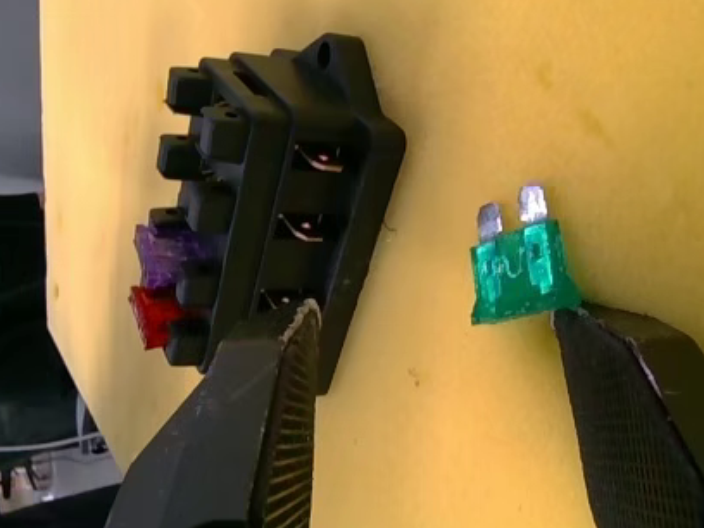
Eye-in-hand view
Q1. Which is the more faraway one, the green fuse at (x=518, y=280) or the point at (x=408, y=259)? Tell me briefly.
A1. the point at (x=408, y=259)

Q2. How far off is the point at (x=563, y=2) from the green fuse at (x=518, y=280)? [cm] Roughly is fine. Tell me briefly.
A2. Best guess: 4 cm.

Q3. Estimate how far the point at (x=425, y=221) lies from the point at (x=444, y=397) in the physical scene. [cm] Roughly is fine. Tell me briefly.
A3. 3 cm

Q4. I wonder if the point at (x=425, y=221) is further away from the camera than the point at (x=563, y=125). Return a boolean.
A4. True

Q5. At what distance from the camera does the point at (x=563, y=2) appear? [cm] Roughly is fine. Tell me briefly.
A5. It's about 9 cm away.

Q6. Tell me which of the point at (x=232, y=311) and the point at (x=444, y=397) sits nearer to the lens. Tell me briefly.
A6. The point at (x=444, y=397) is closer.

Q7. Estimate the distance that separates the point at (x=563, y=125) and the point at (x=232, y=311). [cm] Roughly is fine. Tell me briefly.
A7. I get 8 cm.

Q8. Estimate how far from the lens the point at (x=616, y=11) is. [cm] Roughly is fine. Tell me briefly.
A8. Roughly 9 cm.

